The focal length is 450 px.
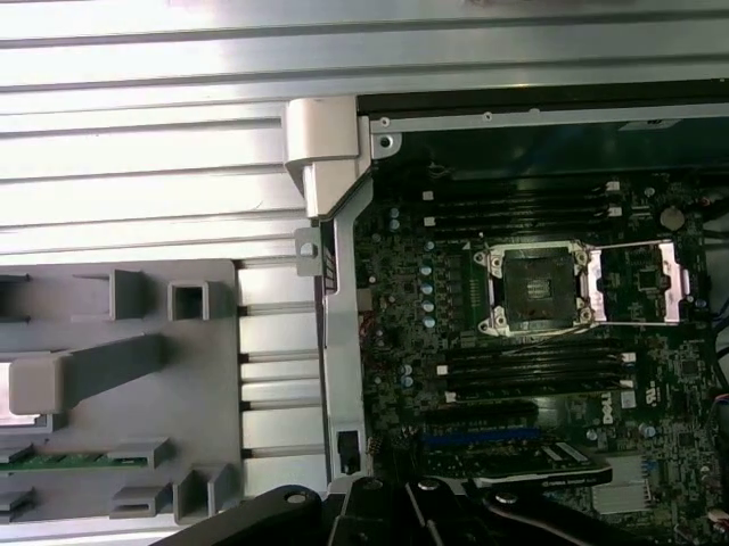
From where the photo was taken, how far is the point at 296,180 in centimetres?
24.3

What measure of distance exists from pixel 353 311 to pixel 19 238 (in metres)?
0.329

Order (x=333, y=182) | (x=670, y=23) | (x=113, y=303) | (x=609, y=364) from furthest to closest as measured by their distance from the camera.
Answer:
(x=670, y=23) > (x=609, y=364) > (x=113, y=303) > (x=333, y=182)

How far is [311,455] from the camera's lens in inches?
14.83

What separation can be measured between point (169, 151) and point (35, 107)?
121 mm

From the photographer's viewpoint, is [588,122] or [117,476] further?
[117,476]

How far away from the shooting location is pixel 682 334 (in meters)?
0.367

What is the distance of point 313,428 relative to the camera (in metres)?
0.377

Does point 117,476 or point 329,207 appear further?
point 117,476

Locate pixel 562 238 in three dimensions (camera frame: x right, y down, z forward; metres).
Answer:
(0.161, -0.033, 0.364)

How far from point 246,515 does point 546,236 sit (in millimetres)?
330

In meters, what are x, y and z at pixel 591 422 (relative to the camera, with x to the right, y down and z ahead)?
(0.185, 0.116, 0.363)

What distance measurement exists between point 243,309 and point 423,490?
0.954ft

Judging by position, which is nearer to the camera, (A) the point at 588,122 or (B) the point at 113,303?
(A) the point at 588,122

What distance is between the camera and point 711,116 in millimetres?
218

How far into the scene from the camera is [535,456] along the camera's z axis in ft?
1.025

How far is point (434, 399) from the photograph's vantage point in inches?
14.17

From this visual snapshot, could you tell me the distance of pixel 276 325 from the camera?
1.244 feet

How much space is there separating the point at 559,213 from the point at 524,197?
3.1cm

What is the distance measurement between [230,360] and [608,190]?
1.094 ft

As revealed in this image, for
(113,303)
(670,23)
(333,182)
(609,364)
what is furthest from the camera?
(670,23)

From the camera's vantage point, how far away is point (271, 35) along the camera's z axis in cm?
38.4

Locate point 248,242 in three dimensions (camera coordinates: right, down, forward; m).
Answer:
(-0.096, -0.031, 0.381)
